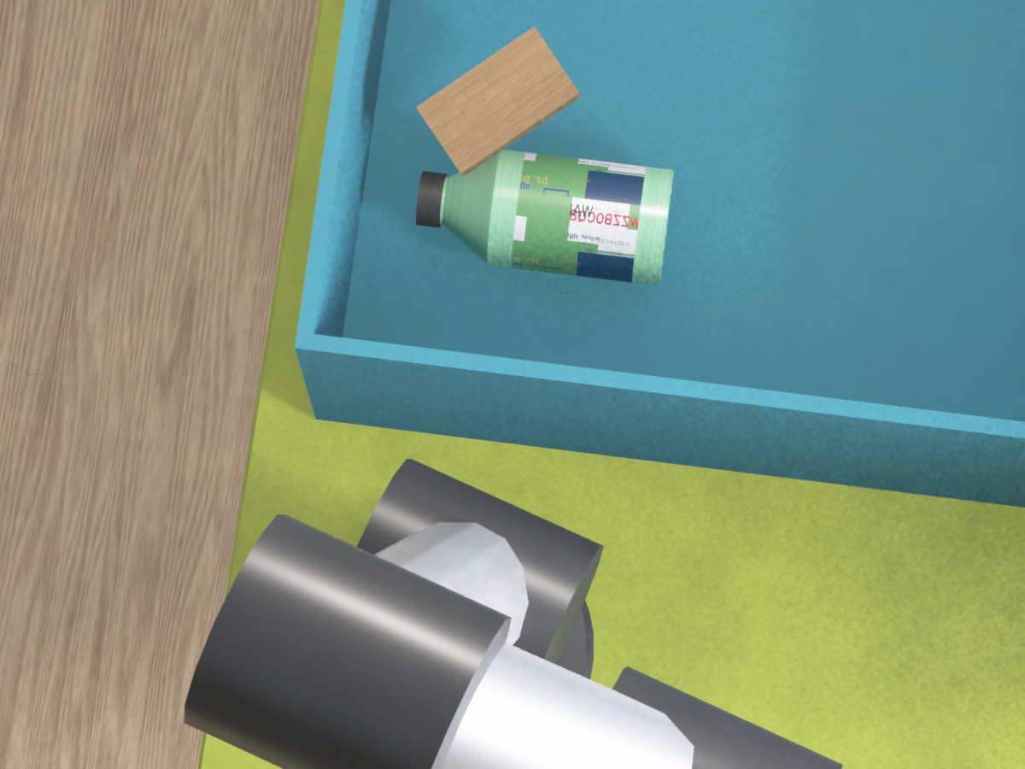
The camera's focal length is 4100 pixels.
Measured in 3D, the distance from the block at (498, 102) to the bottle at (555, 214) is 0.08 metres.
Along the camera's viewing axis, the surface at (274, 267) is 2.96 metres out.
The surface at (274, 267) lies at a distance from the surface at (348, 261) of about 0.71 metres.
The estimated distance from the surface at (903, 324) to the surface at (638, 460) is 0.17 metres.
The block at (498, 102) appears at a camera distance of 2.18 metres.
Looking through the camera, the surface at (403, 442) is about 2.26 metres away.
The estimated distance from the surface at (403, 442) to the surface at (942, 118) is 0.35 metres.
